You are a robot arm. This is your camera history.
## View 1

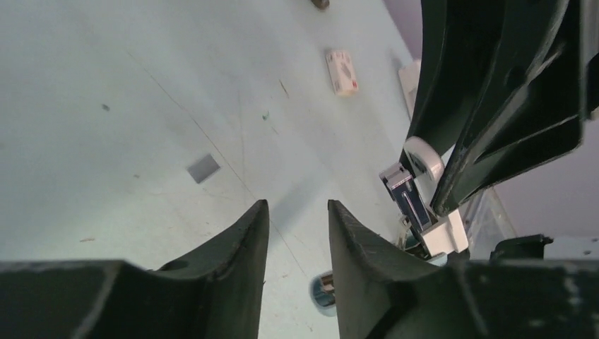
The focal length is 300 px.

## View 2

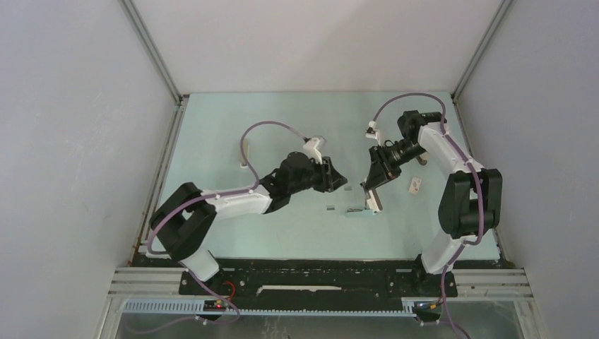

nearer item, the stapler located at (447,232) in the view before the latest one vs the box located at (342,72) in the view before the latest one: the stapler
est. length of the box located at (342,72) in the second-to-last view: 60 mm
